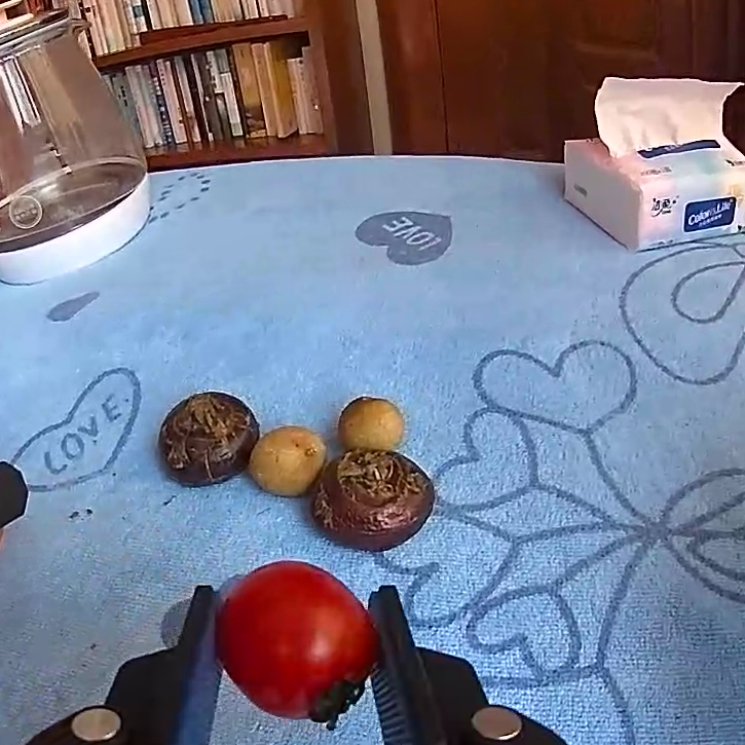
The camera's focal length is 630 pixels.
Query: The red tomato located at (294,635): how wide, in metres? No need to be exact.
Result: 0.03 metres
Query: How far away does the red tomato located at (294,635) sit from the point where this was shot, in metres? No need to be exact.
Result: 0.10 metres
